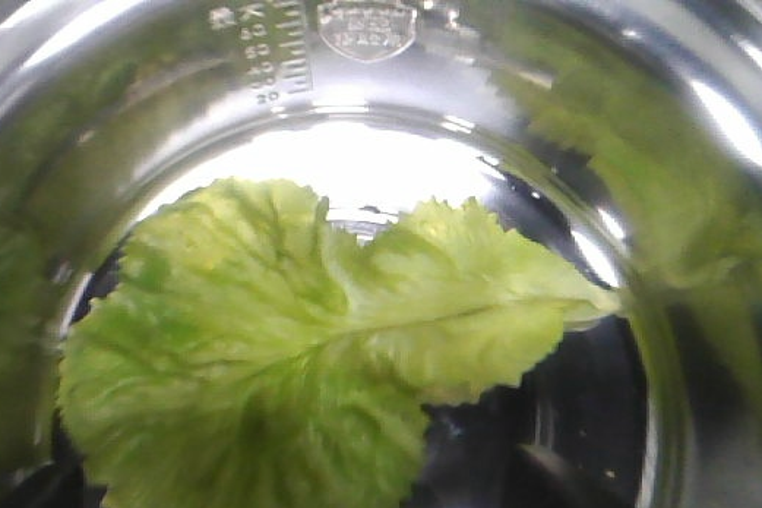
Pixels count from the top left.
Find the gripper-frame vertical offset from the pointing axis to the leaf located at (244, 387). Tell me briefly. Go 31mm down.
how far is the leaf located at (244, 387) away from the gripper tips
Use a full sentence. The distance separating the leaf located at (244, 387) from the fingertips is 108mm.
